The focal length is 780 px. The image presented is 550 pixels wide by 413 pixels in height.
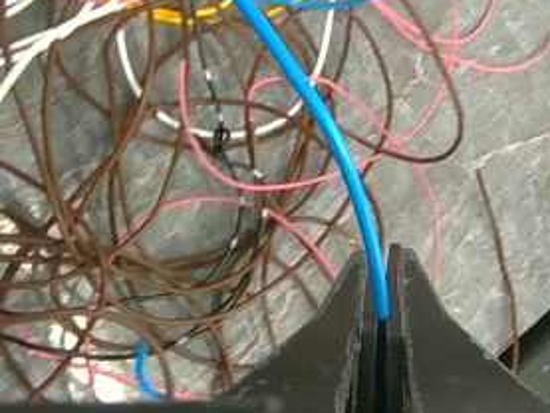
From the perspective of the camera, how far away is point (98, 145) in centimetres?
22.8

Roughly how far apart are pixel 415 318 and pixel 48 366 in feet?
0.47

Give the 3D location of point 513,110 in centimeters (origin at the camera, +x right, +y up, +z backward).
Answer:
(10.3, 4.2, -32.6)

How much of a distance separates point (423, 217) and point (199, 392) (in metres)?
0.11

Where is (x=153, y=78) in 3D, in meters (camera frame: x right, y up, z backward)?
(-0.035, 0.038, -0.238)

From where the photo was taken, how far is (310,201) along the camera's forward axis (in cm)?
26.7

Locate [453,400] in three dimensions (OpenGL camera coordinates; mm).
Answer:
(18, -19, -77)

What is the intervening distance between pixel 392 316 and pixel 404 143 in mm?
191

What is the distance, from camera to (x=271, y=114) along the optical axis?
25.8 centimetres

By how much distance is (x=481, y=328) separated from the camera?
0.30m

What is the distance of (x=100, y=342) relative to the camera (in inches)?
8.87

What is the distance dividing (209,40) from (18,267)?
88mm

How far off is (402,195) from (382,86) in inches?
1.64

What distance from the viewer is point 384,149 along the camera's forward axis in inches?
10.85

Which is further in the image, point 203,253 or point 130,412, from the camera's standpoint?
point 203,253

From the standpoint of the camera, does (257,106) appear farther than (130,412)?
Yes

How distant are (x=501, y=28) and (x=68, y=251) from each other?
8.13 inches

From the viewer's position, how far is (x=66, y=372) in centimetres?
22.1

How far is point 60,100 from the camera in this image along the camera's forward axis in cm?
22.4

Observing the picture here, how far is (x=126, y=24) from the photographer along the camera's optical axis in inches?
9.20
